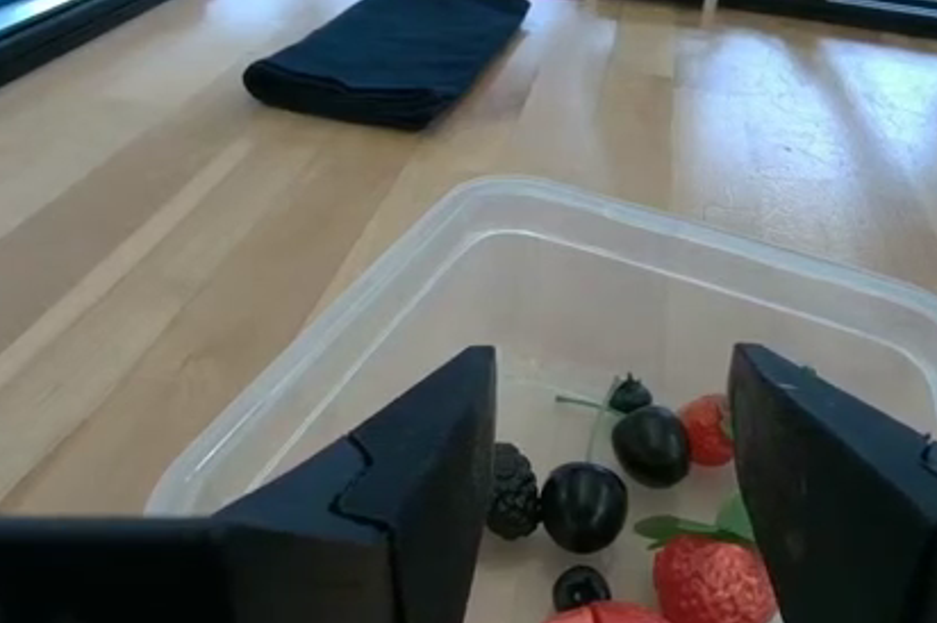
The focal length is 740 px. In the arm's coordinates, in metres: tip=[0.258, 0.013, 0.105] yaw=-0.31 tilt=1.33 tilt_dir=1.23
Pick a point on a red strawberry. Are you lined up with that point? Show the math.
Red strawberry: at (708, 410)
Where the gripper would land if lowered straight down: below the picture
Error right in the picture ≈ 0.057 m
Error up in the picture ≈ 0.101 m
Picture right, in the arm's axes = (cos(yaw), sin(yaw)) = (cos(-0.31), sin(-0.31)) = (0.952, -0.305)
Picture up, in the arm's axes = (-sin(yaw), cos(yaw)) = (0.305, 0.952)
Move = error right · picture right + error up · picture up = 0.057 · (0.952, -0.305) + 0.101 · (0.305, 0.952) = (0.085, 0.079) m
Goal = tip + move = (0.258, 0.013) + (0.085, 0.079) = (0.343, 0.092) m
Length of the move = √(0.085² + 0.079²) = 0.116 m
Lined up (within 0.02 m)? 0.116 ≥ 0.02, so no
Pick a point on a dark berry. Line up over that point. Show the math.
Dark berry: at (515, 485)
Where the gripper would land if lowered straight down: below the picture
Error right in the picture ≈ -0.009 m
Error up in the picture ≈ 0.067 m
Picture right, in the arm's axes = (cos(yaw), sin(yaw)) = (cos(-0.31), sin(-0.31)) = (0.952, -0.305)
Picture up, in the arm's axes = (-sin(yaw), cos(yaw)) = (0.305, 0.952)
Move = error right · picture right + error up · picture up = -0.009 · (0.952, -0.305) + 0.067 · (0.305, 0.952) = (0.012, 0.067) m
Goal = tip + move = (0.258, 0.013) + (0.012, 0.067) = (0.270, 0.080) m
Length of the move = √(0.012² + 0.067²) = 0.068 m
Lined up to begin with (within 0.02 m)? 0.068 ≥ 0.02, so no
